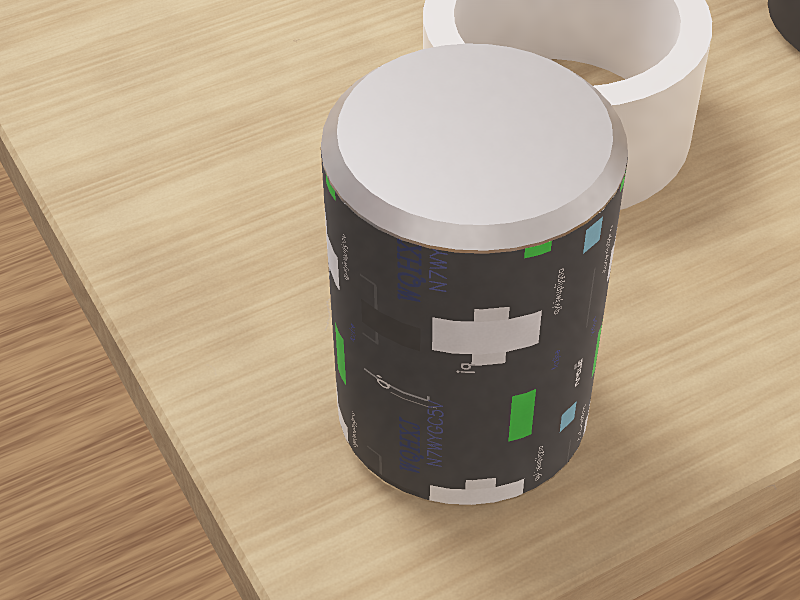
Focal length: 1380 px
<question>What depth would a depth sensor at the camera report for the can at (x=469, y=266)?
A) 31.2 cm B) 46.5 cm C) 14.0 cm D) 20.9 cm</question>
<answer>A</answer>
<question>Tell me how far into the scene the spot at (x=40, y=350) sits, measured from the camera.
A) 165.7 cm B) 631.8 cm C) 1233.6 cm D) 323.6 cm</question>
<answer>A</answer>
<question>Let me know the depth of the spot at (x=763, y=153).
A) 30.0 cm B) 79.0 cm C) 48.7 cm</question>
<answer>C</answer>
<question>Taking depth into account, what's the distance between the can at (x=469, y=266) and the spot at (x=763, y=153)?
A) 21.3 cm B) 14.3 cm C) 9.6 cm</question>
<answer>A</answer>
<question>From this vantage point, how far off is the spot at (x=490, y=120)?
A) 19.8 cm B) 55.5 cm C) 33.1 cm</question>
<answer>C</answer>
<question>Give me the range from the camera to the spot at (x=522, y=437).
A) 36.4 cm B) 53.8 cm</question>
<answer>A</answer>
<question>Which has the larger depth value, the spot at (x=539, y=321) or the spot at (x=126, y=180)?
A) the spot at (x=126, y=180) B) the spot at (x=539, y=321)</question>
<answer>A</answer>
